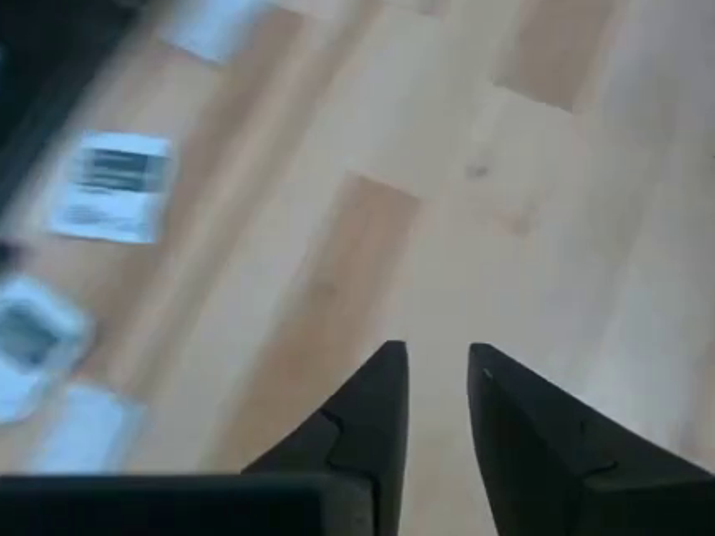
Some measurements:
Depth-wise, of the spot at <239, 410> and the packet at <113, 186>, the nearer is the spot at <239, 410>.
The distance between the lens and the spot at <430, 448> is twenty-two centimetres.
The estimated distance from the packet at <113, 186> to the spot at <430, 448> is nineteen centimetres.
